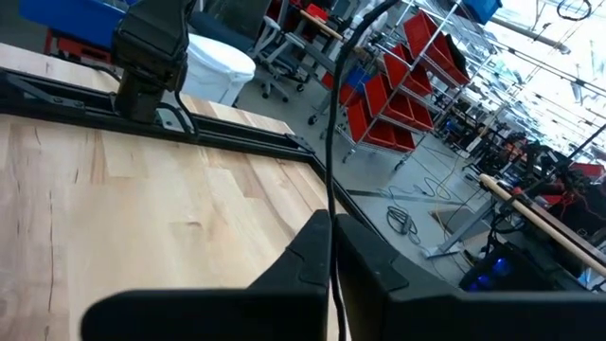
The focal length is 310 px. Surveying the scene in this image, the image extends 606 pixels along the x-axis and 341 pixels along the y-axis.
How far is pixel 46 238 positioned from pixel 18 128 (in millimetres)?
161

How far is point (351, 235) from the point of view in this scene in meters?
0.085

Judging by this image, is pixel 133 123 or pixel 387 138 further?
pixel 387 138

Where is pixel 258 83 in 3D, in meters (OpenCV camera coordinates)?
(-0.541, -1.051, 3.646)

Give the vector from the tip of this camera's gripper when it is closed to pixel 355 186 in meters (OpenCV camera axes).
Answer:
(0.460, 0.110, 2.710)

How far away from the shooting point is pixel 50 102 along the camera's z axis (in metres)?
0.362

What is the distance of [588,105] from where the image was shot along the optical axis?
3.844 meters

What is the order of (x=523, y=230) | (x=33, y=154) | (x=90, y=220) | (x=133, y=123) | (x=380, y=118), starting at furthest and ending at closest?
1. (x=380, y=118)
2. (x=523, y=230)
3. (x=133, y=123)
4. (x=33, y=154)
5. (x=90, y=220)

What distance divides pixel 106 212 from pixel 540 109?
5.277 meters

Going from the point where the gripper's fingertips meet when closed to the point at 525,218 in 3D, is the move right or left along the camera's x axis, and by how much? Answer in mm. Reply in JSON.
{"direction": "right", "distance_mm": 1412}

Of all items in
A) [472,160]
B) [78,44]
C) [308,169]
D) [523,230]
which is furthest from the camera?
[472,160]

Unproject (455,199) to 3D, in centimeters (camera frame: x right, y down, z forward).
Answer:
(205.3, 36.9, 413.3)

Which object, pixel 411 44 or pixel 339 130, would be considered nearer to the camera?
pixel 411 44

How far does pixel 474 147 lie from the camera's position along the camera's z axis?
4854mm

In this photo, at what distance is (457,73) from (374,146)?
1.129 meters

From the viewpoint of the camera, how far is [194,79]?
1524 mm

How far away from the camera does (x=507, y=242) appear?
2.234 m

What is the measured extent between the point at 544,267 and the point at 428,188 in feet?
6.740

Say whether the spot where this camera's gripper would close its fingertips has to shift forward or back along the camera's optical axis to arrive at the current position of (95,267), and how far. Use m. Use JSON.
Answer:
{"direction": "forward", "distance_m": 0.156}

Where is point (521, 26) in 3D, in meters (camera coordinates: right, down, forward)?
(2.877, -1.938, 4.021)

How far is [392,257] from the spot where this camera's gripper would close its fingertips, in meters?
0.039

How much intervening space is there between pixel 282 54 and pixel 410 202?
7.120 ft

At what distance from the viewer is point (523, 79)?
4255 millimetres

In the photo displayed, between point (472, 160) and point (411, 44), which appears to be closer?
point (411, 44)

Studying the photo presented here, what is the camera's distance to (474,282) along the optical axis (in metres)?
2.243

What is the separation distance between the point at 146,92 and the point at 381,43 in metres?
3.177

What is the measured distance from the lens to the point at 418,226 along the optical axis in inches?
111.63
